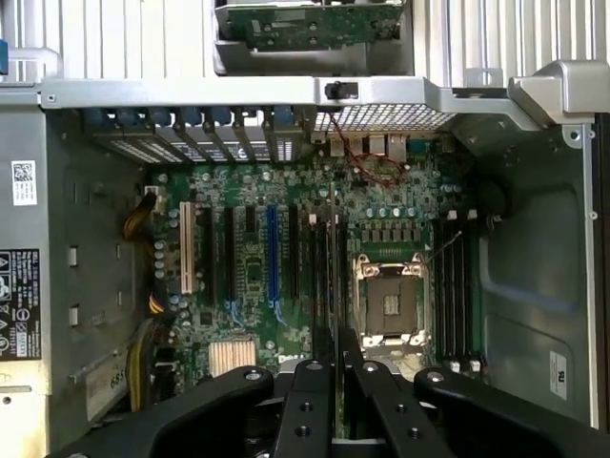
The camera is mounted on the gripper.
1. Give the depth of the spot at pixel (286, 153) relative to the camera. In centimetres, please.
32.8
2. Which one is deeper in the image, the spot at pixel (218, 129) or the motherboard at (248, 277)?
motherboard at (248, 277)
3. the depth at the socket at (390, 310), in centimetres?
37.3
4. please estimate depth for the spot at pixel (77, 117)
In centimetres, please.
24.6
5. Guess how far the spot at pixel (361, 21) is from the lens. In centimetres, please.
32.5
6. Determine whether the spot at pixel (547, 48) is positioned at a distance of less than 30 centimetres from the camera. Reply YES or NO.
NO
